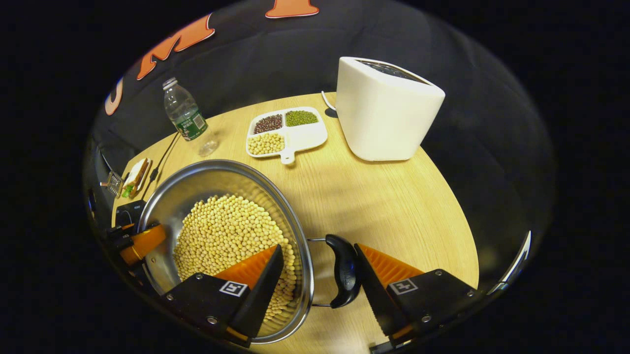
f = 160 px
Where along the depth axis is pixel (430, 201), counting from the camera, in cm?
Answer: From the lens, pixel (430, 201) is about 24.0 cm away.
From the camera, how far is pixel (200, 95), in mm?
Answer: Pixel (200, 95) appears at a camera distance of 373 mm.
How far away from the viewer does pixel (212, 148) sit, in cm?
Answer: From the lens, pixel (212, 148) is about 35.2 cm away.
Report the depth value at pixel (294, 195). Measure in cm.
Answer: In this image, the depth of pixel (294, 195) is roughly 27.8 cm.
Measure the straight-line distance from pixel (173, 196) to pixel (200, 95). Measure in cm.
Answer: The straight-line distance between pixel (173, 196) and pixel (200, 95) is 47.7 cm.
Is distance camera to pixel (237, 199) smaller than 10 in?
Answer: Yes.
